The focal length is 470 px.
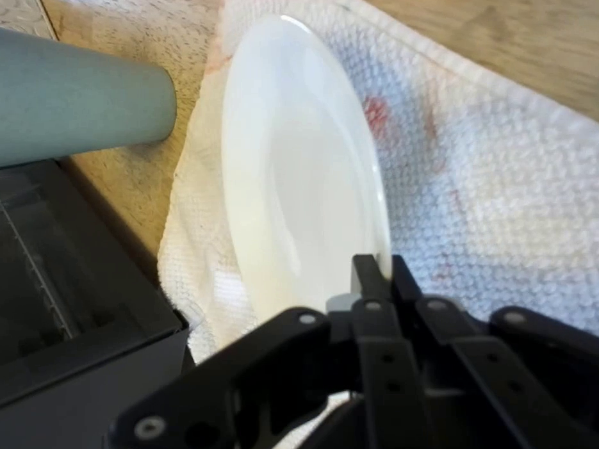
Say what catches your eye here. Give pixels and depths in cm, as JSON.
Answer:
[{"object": "plate", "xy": [303, 174], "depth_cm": 23.9}, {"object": "towel", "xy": [522, 207], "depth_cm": 18.1}]

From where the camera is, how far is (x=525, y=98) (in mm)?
174

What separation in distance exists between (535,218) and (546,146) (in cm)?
2.7

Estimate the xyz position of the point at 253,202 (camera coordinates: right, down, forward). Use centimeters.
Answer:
(-2.7, -1.3, 27.7)

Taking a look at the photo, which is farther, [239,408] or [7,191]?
[7,191]

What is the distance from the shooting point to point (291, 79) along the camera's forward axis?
0.220 metres

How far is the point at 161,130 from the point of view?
355 mm

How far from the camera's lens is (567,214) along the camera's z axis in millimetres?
170

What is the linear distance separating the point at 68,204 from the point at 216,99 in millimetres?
221

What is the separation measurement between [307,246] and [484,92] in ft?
0.365

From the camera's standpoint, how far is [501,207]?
0.187 meters

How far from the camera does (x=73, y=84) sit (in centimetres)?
28.9

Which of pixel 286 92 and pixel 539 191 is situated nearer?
pixel 539 191

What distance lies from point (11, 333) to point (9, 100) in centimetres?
15.4

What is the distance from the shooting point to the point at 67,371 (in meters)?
0.289

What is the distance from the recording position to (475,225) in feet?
0.641

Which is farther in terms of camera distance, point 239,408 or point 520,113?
point 520,113

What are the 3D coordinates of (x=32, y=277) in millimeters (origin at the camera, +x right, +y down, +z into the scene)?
(-207, 41, 363)
